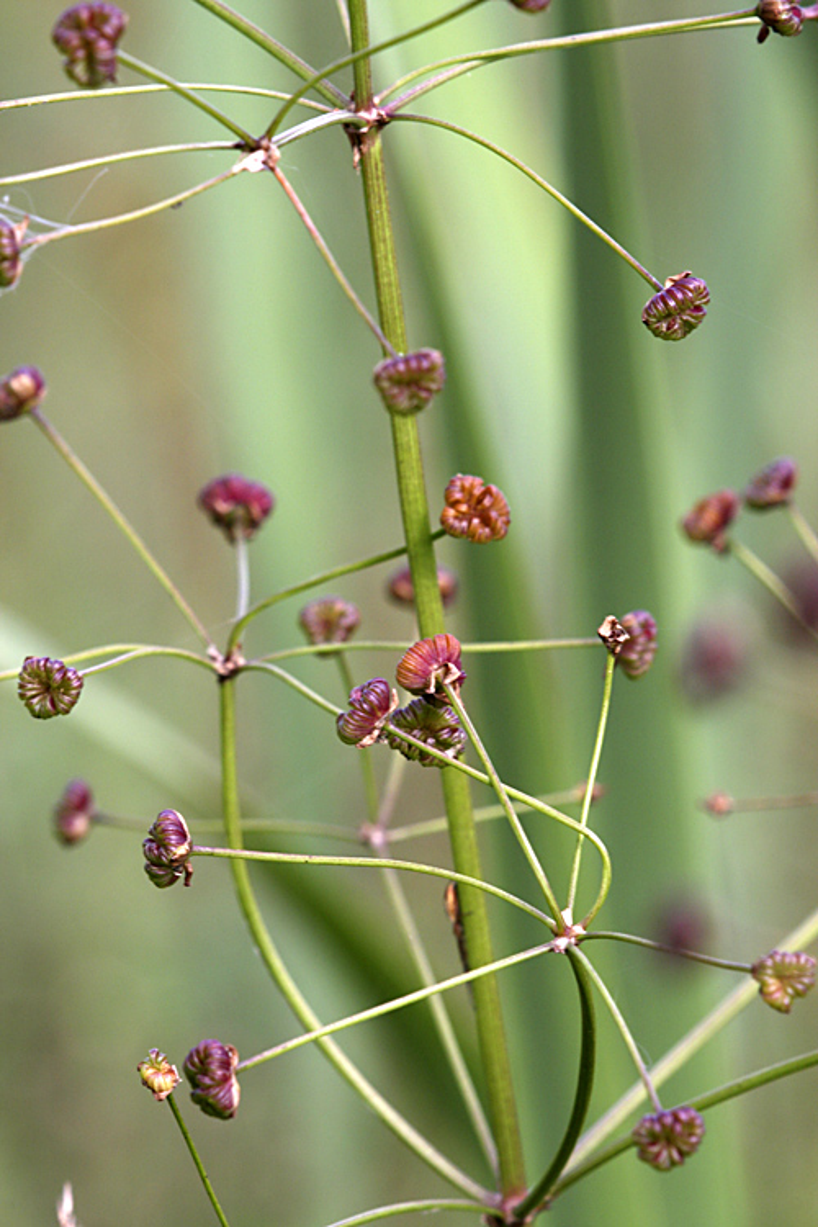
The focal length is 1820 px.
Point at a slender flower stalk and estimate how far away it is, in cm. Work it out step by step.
Pixel: (288, 982)
Edge pixels: (220, 687), (485, 1203)
Size in the image = √((485 - 220)² + (1203 - 687)²) = 580 px
True size ≈ 4.5 cm
Depth = focal length × true size / size in the image = 1820 × 4.5 / 580 = 14.1 cm
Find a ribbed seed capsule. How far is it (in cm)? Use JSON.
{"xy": [427, 732], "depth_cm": 12.4}
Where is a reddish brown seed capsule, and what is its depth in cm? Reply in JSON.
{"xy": [213, 1078], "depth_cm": 12.1}
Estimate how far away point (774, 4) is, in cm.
12.0
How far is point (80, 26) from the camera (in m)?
0.11
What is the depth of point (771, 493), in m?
0.17
